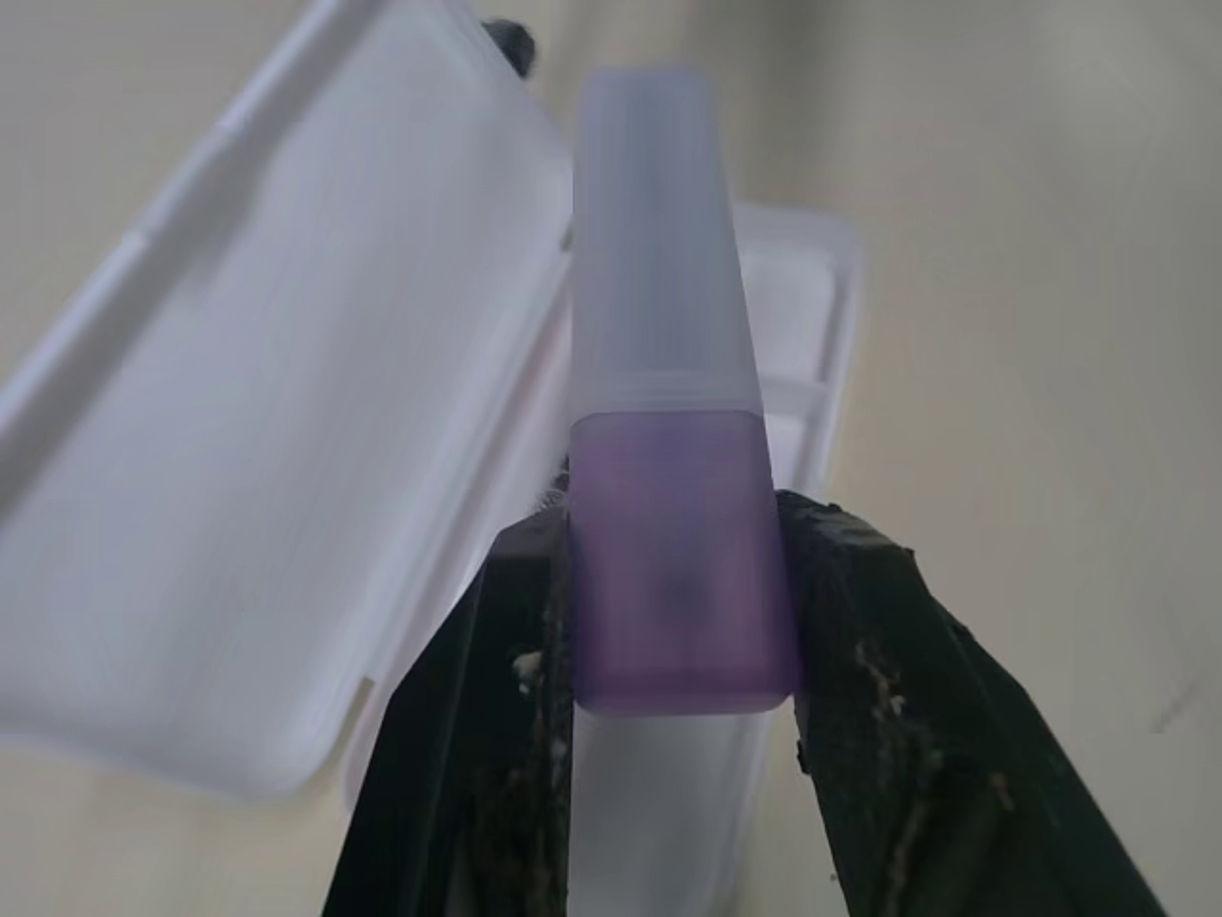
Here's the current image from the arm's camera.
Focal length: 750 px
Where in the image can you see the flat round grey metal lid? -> can't see any flat round grey metal lid
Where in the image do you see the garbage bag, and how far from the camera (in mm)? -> not in view
Give the pixel coordinates of the open case. -> 270,497
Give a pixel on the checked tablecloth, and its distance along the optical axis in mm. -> checked tablecloth not visible
